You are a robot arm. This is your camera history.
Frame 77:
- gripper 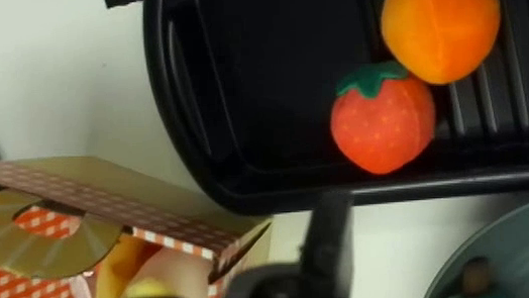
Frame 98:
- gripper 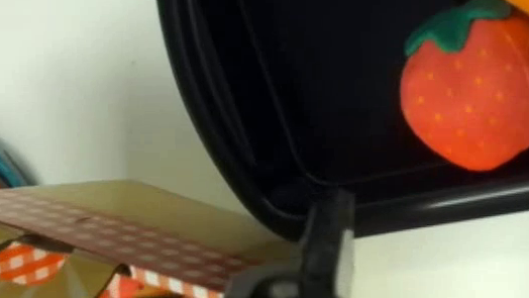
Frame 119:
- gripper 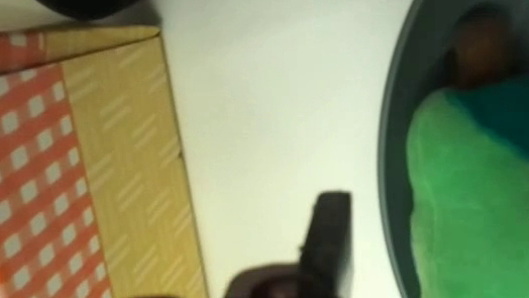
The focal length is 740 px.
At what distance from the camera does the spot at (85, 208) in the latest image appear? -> 25.0 cm
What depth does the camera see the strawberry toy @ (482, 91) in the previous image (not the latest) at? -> 20.9 cm
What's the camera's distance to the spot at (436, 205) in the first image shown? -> 40.1 cm
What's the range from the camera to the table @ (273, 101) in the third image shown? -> 26.6 cm
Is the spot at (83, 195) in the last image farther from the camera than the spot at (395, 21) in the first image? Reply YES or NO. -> NO
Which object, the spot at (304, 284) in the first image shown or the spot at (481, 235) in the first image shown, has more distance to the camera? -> the spot at (481, 235) in the first image shown
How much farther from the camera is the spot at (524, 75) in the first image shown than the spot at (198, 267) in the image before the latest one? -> 7.0 cm
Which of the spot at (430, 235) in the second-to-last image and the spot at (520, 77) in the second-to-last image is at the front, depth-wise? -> the spot at (520, 77) in the second-to-last image
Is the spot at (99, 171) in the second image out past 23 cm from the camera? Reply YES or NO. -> YES
